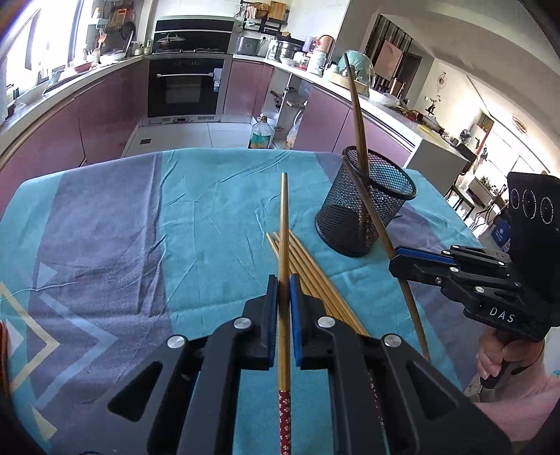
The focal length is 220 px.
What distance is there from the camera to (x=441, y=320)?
7.89 inches

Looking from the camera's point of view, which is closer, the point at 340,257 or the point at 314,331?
the point at 314,331

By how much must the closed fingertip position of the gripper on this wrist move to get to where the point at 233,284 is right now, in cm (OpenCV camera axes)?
(-4.2, 1.6, 5.0)

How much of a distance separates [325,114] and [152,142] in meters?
1.514

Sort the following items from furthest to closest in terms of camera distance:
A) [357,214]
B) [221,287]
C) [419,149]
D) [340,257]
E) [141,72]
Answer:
[141,72]
[419,149]
[340,257]
[357,214]
[221,287]

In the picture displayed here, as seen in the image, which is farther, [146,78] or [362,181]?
[146,78]

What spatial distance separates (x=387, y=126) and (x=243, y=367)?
904mm

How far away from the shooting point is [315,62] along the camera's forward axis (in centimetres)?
136.0

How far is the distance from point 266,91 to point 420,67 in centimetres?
354.1

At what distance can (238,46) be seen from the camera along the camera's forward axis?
162.8cm

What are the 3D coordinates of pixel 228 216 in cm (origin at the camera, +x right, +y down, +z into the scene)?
(-5.9, -1.0, 23.3)

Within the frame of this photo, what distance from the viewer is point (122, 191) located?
0.684ft

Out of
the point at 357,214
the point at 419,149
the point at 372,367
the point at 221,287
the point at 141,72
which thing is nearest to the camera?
the point at 372,367

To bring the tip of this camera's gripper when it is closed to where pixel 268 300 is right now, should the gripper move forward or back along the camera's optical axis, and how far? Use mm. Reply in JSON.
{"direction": "back", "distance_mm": 36}

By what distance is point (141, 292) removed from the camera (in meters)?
0.147

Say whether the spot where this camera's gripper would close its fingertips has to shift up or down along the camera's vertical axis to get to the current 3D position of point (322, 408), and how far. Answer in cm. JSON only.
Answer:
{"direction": "down", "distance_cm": 10.6}

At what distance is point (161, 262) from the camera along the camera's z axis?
17.2 cm

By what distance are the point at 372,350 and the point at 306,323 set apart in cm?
2.9

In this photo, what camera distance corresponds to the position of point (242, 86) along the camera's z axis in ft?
6.210

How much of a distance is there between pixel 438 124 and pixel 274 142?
184.2 cm

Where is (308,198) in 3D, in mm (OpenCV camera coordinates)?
(36, -38, 294)

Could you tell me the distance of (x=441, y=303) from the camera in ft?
0.718

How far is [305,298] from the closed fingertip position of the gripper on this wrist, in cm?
3.5

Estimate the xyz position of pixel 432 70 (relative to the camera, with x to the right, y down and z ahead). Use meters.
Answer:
(3.122, -3.222, 2.734)

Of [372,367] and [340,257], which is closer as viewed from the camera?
[372,367]

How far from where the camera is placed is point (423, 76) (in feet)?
9.455

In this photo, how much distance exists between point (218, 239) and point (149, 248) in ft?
0.233
